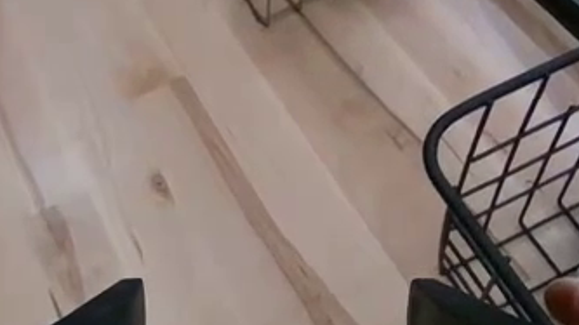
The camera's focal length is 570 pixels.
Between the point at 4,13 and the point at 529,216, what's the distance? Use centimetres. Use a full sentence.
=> distance from the point at 4,13 to the point at 529,216 is roughly 38.2 cm
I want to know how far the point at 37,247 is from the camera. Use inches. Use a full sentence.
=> The distance from the camera to the point at 37,247 is 12.5 in.
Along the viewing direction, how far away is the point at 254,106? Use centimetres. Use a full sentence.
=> Measured from the camera, the point at 254,106 is 36.4 cm away.
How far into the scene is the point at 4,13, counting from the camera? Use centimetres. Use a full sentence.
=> From the lens, the point at 4,13 is about 41.4 cm away.
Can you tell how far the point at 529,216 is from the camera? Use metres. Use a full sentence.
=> Seen from the camera, the point at 529,216 lies at a depth of 0.322 m.
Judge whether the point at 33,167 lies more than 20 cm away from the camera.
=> Yes
